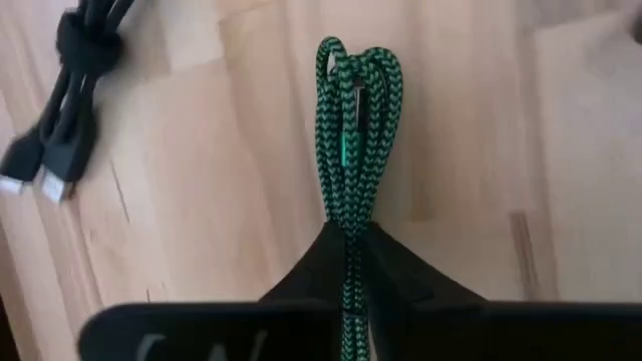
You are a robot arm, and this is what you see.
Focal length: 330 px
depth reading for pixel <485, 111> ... 0.090 m
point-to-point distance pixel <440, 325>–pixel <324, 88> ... 0.070 m
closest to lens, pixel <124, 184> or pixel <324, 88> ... Pixel <324, 88>
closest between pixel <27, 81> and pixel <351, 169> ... Pixel <351, 169>
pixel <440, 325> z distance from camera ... 0.046 m
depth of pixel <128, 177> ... 0.125 m
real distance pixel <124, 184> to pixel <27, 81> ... 0.059 m
